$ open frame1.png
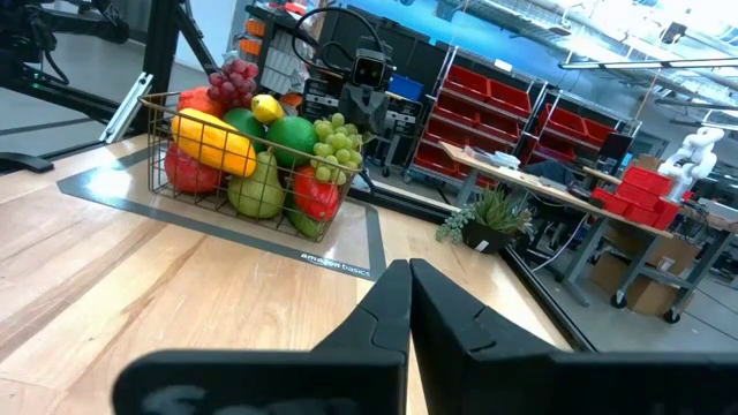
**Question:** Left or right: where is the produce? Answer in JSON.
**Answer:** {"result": "left"}

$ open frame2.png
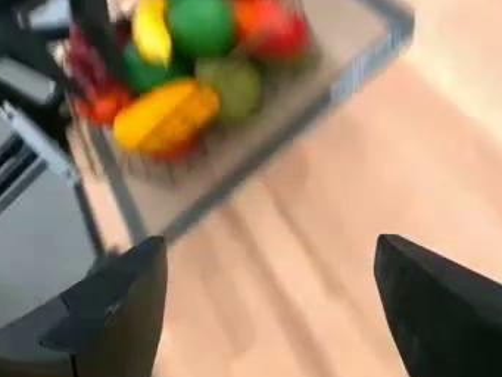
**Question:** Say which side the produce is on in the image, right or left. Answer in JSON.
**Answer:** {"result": "left"}

